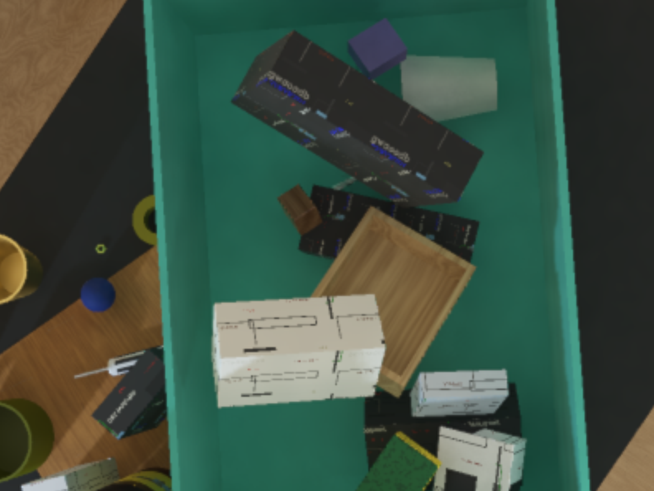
**Question:** Report the depth value at the box at (479,467). (in m) Tell me briefly.
**Answer:** Estimated at 1.19 m.

**Question:** Report the depth value at the block at (377,50). (in m) Tell me briefly.
**Answer:** Estimated at 1.28 m.

**Question:** Report the depth value at the point at (291,121). (in m) Tell me briefly.
**Answer:** Estimated at 1.19 m.

**Question:** Report the depth value at the point at (367,438). (in m) Tell me briefly.
**Answer:** Estimated at 1.26 m.

**Question:** Report the depth value at the point at (433,250). (in m) Tell me briefly.
**Answer:** Estimated at 1.25 m.

**Question:** Report the depth value at the point at (263,481). (in m) Tell me briefly.
**Answer:** Estimated at 1.36 m.

**Question:** I want to know how far the box at (479,467) is from the block at (377,50). (in m) Tell me briefly.
**Answer:** The distance is about 0.45 m.

